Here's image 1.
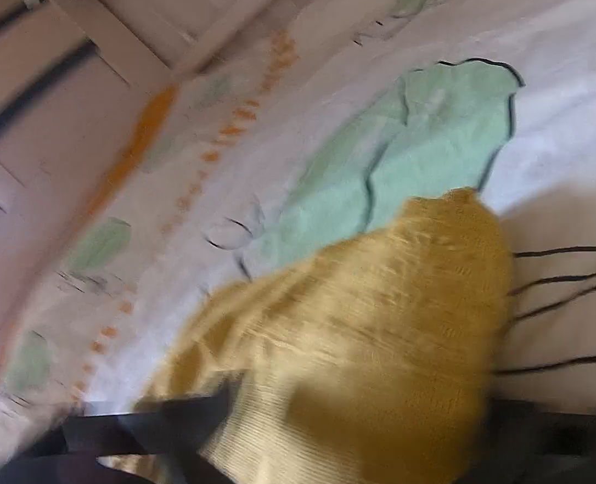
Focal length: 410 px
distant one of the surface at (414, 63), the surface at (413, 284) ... surface at (414, 63)
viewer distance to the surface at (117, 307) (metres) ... 0.561
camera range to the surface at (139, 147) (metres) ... 1.005
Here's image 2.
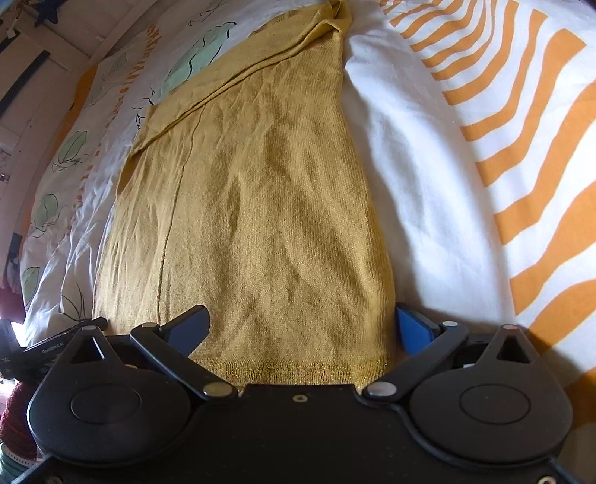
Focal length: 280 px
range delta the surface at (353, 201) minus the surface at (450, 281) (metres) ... 0.034
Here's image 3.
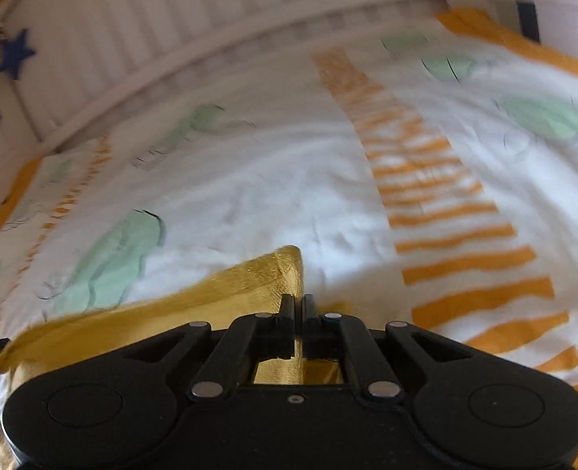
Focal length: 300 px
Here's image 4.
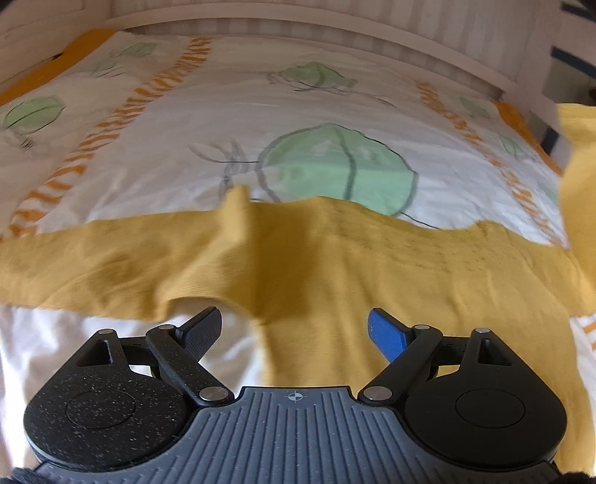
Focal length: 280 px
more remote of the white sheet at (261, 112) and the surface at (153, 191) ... white sheet at (261, 112)
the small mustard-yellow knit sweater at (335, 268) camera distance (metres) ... 0.245
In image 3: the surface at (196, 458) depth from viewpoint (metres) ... 0.038
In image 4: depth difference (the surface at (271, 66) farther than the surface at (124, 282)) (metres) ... 0.515
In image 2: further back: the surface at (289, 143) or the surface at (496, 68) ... surface at (289, 143)
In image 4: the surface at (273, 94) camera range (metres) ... 0.537
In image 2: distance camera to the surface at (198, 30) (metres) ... 0.556
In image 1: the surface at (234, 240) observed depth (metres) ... 0.380
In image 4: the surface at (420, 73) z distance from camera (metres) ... 0.834
